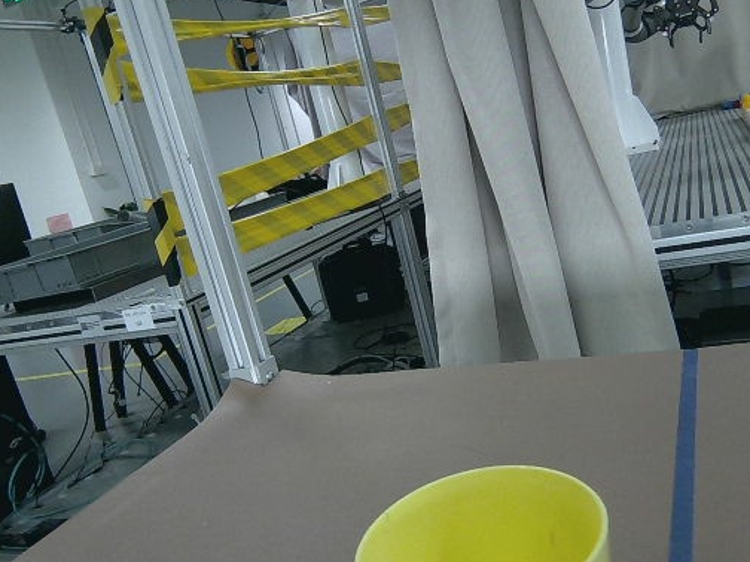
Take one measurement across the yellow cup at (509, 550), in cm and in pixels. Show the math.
Actual size ≈ 7.5 cm
Opposite edges: (357, 550), (607, 550)
Size in the image = 607 − 357 = 250 px
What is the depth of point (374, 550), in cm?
21.8
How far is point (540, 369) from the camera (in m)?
0.55
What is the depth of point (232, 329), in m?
0.64
